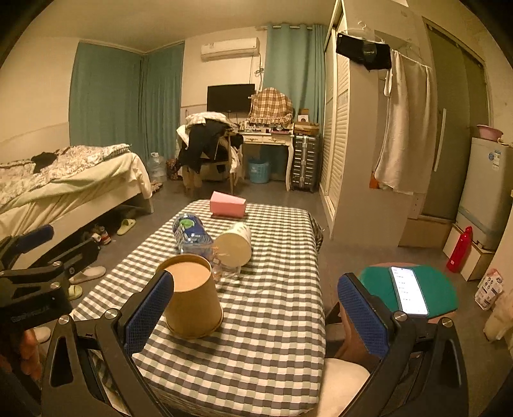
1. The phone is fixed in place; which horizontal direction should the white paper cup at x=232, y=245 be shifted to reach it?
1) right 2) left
1
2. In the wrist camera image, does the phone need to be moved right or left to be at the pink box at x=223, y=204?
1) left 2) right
1
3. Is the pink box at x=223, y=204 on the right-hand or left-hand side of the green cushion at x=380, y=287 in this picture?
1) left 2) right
1
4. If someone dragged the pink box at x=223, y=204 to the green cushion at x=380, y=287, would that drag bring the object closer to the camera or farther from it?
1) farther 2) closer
2
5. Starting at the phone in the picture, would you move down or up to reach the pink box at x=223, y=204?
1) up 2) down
1
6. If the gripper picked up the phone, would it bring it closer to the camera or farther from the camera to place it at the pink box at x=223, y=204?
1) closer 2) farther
2
